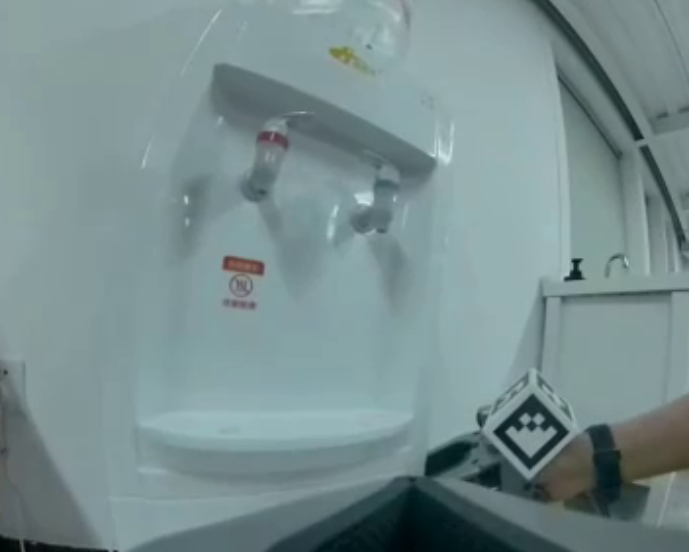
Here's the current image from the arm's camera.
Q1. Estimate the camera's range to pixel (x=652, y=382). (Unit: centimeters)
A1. 48.7 centimeters

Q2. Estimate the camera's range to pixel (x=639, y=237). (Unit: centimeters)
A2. 179.1 centimeters

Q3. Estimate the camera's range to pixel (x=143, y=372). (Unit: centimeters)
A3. 19.8 centimeters

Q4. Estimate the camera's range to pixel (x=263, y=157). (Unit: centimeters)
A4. 23.3 centimeters

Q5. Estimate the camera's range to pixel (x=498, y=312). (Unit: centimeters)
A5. 76.8 centimeters

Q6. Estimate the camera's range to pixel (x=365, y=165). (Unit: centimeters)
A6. 32.3 centimeters

